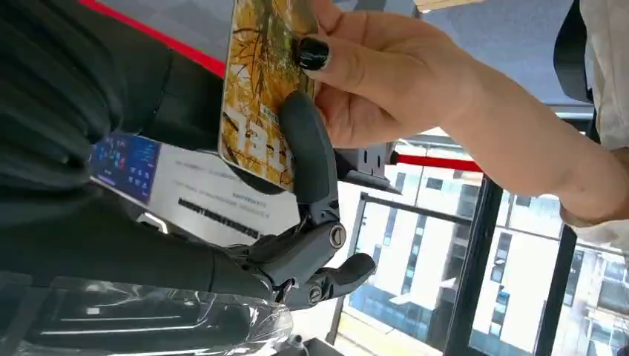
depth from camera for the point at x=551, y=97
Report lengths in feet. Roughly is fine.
About 8 ft
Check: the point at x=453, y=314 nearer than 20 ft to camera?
Yes
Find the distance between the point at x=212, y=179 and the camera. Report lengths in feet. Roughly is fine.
About 13 ft
